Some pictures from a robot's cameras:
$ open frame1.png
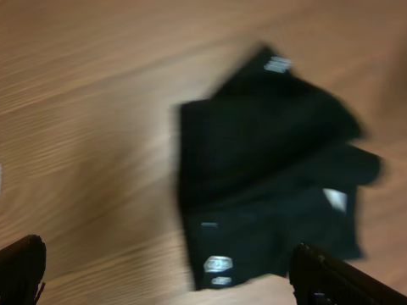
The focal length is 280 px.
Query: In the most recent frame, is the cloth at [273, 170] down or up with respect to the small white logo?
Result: down
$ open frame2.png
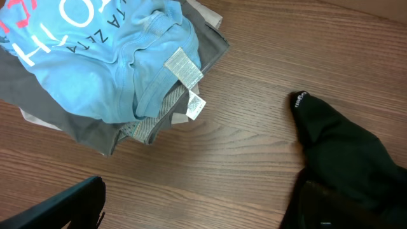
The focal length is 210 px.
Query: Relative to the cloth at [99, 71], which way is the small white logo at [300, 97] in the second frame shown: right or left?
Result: right
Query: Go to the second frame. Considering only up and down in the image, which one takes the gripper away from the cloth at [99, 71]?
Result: down
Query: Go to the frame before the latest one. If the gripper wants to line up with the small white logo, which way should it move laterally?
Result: right
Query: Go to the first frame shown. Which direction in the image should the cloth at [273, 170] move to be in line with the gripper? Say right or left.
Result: left
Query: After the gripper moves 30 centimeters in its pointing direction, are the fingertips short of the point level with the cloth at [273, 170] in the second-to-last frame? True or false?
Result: False.
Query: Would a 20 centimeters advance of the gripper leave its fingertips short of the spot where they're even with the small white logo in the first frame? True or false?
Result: True.
